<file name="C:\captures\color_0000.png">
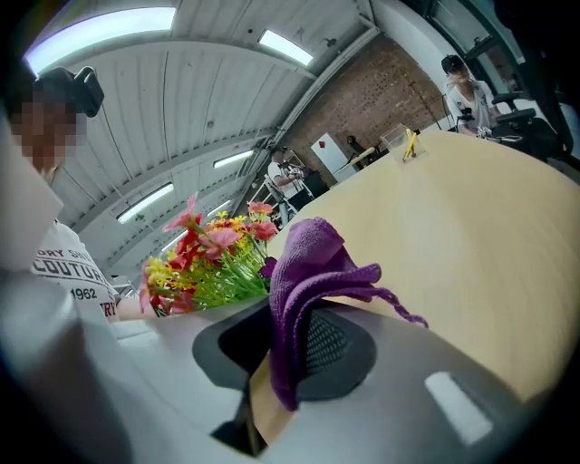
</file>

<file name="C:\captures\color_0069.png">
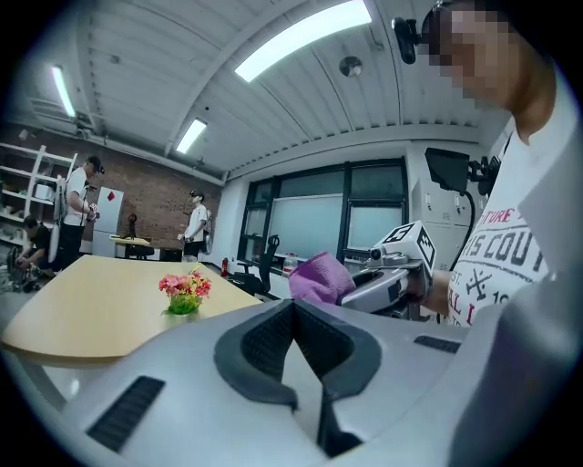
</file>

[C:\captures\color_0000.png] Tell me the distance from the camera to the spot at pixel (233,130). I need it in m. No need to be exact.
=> 2.7 meters
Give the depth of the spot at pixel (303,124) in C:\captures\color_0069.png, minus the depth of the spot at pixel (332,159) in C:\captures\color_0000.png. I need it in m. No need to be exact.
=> -1.0 meters
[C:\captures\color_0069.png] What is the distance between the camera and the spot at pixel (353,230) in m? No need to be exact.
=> 2.2 meters
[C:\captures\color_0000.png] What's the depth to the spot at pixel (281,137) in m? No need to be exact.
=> 3.9 meters
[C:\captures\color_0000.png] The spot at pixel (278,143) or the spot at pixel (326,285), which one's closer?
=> The spot at pixel (326,285)
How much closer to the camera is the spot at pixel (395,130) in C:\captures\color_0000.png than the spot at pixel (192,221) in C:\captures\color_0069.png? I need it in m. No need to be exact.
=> 1.9 meters
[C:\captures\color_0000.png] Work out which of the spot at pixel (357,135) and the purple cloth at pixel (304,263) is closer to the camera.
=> The purple cloth at pixel (304,263)
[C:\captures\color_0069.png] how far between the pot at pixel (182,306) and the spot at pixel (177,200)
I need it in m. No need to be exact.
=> 4.3 meters
